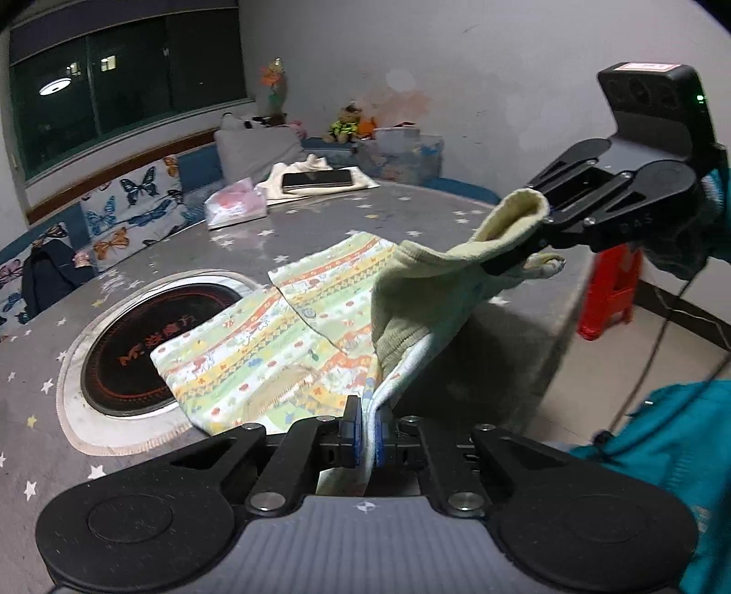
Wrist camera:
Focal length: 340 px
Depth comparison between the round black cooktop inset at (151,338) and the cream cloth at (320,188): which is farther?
That's the cream cloth.
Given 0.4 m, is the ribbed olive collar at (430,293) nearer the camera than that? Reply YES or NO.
YES
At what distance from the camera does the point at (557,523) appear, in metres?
About 0.047 m.
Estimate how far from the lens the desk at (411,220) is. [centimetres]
Roughly 55.7 cm.
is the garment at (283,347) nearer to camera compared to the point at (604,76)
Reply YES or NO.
NO
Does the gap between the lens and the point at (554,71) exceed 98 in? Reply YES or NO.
NO
